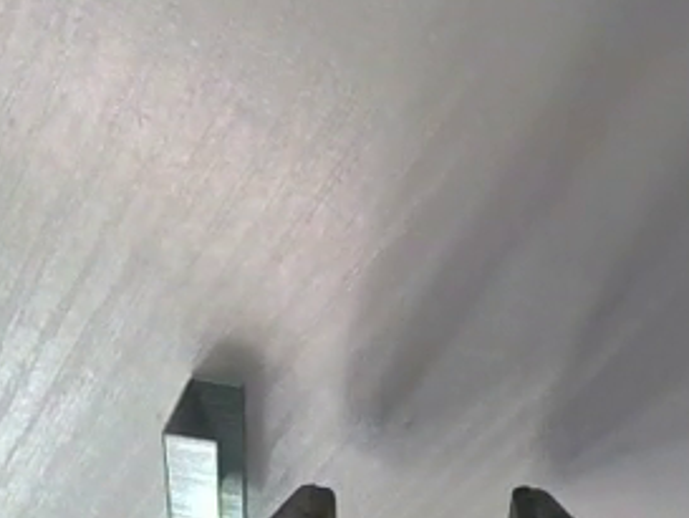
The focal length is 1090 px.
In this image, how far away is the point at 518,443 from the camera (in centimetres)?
14.9

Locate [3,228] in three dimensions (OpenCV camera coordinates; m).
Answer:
(-0.045, -0.004, 0.148)

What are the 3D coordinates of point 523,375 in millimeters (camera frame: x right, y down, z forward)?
(24, 16, 143)

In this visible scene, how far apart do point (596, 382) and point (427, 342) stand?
0.02 m

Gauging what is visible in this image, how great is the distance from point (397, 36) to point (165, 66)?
0.091 ft

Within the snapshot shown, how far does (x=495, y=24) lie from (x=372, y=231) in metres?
0.03

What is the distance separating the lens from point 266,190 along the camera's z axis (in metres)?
0.14

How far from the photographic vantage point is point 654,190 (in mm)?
126

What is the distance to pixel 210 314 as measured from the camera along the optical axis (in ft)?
0.49

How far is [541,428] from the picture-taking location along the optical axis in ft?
0.48

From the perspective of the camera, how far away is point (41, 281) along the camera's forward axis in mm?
152

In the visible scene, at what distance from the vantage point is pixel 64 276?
0.493ft

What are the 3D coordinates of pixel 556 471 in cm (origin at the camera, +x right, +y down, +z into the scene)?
(3.0, 3.0, 15.0)

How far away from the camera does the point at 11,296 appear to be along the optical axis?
6.06 inches

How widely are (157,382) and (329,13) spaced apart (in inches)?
2.40

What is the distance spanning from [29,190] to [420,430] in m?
0.06

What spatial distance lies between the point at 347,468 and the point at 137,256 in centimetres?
4.3

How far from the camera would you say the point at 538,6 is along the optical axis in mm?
118
